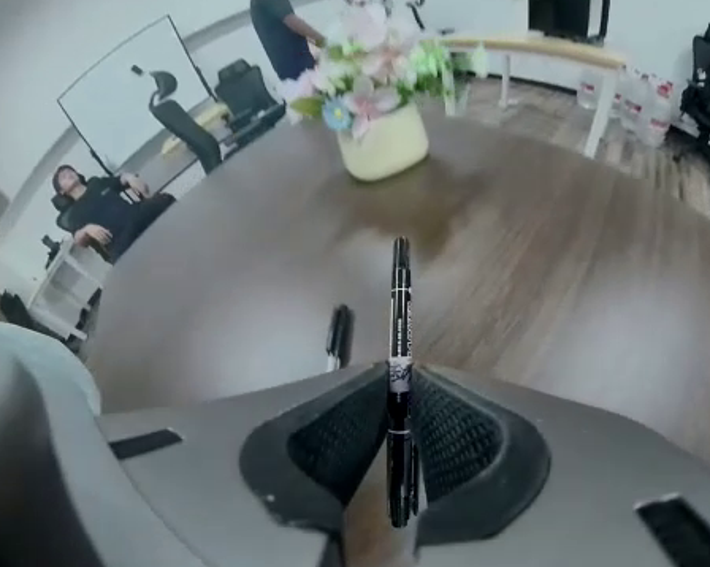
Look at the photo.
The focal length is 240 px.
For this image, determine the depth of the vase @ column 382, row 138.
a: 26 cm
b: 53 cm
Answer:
a: 26 cm
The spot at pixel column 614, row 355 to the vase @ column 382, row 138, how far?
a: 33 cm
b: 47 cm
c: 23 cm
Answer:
a: 33 cm
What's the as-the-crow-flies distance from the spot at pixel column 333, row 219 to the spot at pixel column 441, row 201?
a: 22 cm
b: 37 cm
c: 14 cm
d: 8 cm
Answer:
c: 14 cm
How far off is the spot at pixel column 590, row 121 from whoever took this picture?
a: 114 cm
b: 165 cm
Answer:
a: 114 cm
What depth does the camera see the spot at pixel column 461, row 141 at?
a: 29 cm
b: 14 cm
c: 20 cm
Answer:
a: 29 cm
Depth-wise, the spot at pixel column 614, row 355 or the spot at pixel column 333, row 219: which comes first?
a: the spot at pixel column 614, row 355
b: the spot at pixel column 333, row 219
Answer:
a: the spot at pixel column 614, row 355
